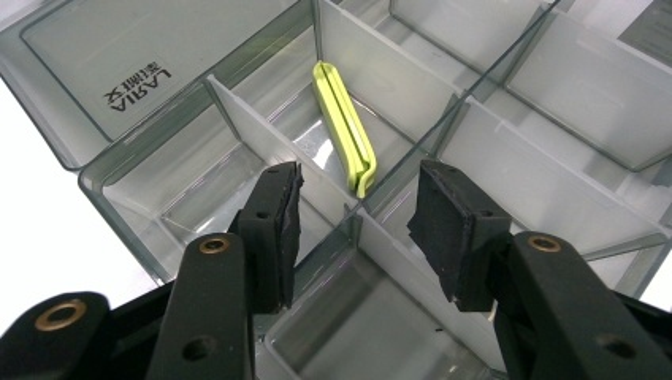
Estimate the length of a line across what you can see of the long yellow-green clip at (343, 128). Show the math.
Real size: about 1.3 cm
Endpoints: (329, 133), (361, 122)
Size in the image = sqrt((361 - 329)^2 + (133 - 122)^2) = 34 px
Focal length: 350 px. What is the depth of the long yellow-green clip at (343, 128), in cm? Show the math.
Distance = focal length * real size / size in the image = 350 * 1.3 / 34 = 13.4 cm
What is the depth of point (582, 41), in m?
0.114
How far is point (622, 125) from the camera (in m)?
0.126
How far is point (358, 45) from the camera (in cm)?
12.2
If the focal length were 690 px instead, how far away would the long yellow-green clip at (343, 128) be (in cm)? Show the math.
Distance = focal length * real size / size in the image = 690 * 1.3 / 34 = 26.4 cm
